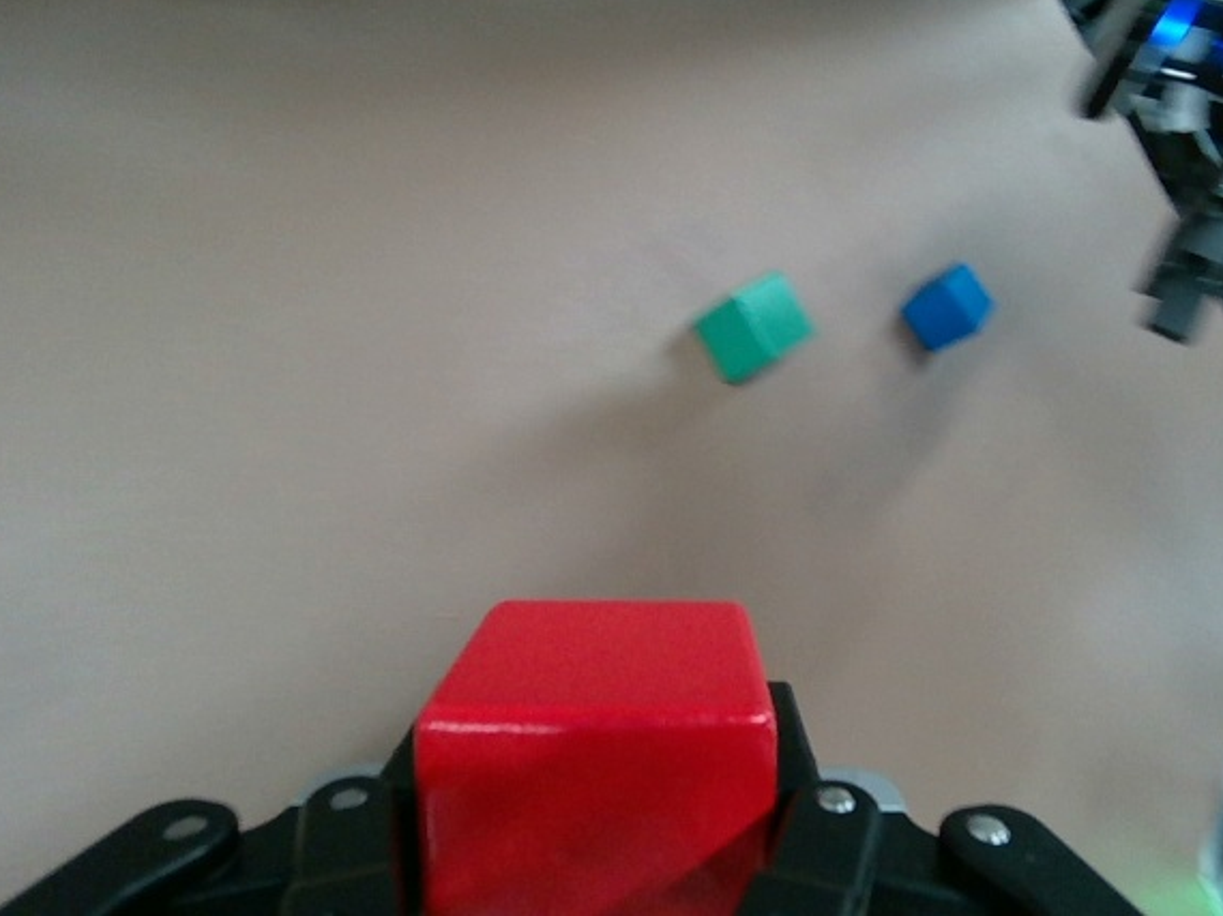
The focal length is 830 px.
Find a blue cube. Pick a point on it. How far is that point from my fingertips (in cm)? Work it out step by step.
Where the fingertips would meet: at (613, 724), depth ≈ 16.4 cm
Blue cube: at (949, 305), depth ≈ 69.9 cm
Ahead = object depth - fingertip depth = 69.9 - 16.4 = 53.5 cm
Right of the fingertips ≈ 24.9 cm
Down from the fingertips ≈ -15.0 cm
Total distance = sqrt(ahead^2 + right^2 + down^2) = sqrt(53.5^2 + 24.9^2 + (-15.0)^2) = 60.9 cm
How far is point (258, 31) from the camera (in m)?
0.447
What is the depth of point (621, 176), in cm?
57.7
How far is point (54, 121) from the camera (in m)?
0.371
